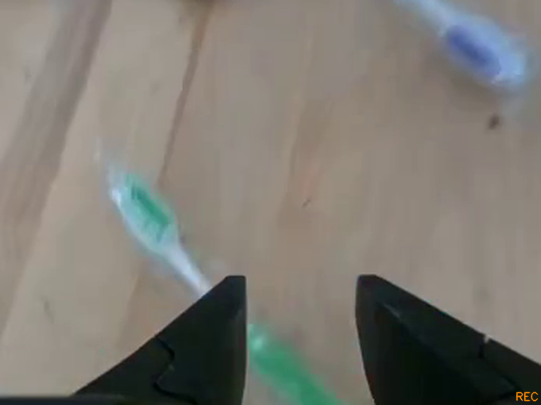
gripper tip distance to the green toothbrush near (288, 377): 2.4 inches
